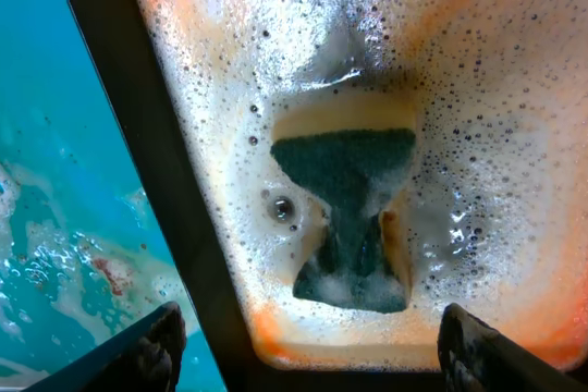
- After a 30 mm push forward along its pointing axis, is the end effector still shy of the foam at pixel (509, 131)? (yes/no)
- Yes.
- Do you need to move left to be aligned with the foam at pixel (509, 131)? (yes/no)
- No.
